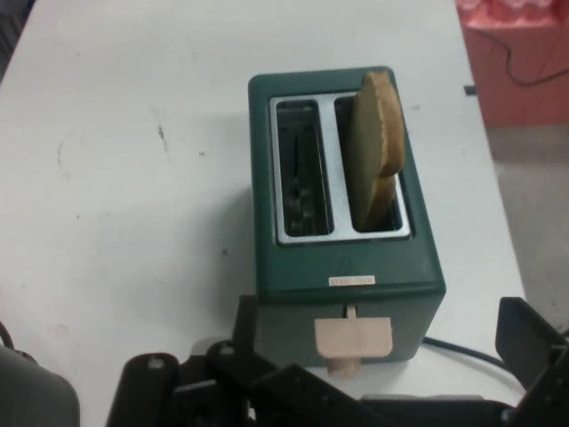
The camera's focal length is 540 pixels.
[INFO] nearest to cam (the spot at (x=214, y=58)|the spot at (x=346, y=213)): spot at (x=346, y=213)
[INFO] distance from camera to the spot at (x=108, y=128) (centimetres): 65
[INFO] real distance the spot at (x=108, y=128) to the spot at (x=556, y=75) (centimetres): 131
